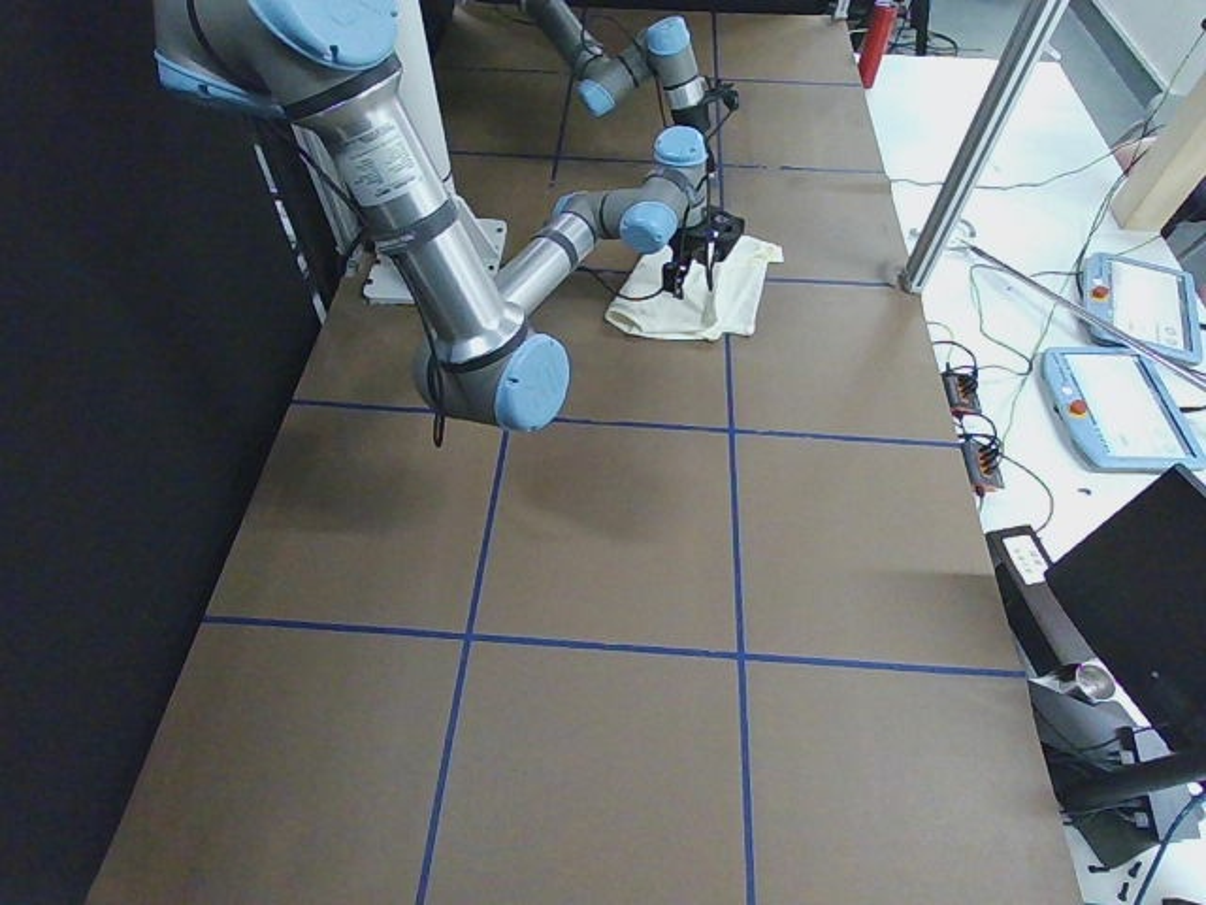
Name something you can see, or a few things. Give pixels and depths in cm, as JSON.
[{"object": "silver metal cup", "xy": [1093, 679], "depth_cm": 106.5}, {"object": "wooden board", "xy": [1169, 168], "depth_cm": 158.9}, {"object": "black monitor", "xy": [1137, 585], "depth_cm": 86.4}, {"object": "white power strip box", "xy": [1029, 560], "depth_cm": 113.1}, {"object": "aluminium frame post", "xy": [975, 142], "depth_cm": 116.6}, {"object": "red fire extinguisher", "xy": [880, 29], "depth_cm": 196.5}]
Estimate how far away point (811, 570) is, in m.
1.08
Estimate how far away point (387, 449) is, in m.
1.21
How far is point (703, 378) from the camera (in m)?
1.31
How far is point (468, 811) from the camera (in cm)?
89.0
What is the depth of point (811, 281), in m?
1.46
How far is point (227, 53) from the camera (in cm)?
60.4
